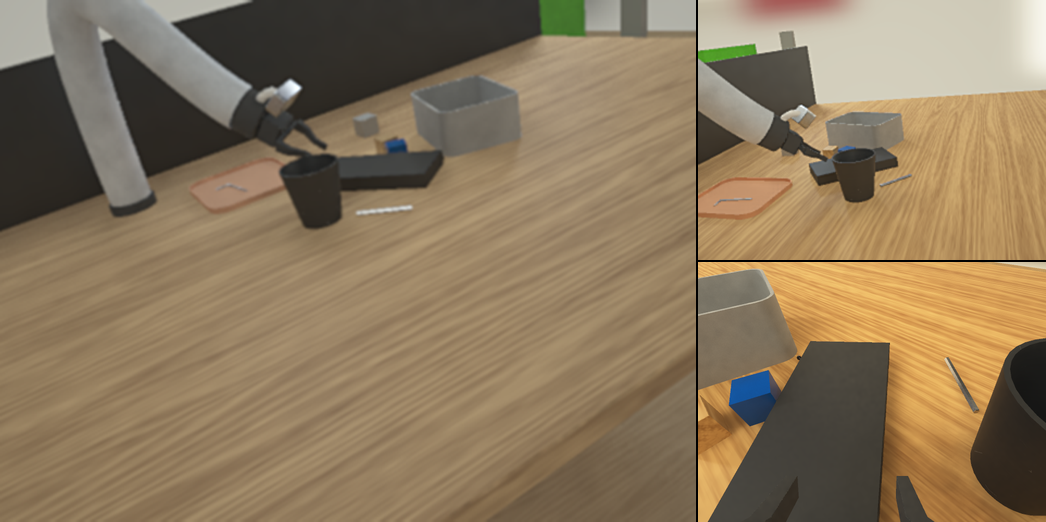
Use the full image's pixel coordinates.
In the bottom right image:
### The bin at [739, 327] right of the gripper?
no

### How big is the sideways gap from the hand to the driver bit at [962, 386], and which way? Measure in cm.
Around 11.1 centimeters to the right.

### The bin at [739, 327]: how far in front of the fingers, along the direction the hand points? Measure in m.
Estimated 0.136 meters.

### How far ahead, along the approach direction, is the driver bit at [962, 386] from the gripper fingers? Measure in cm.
It's 12.2 centimeters.

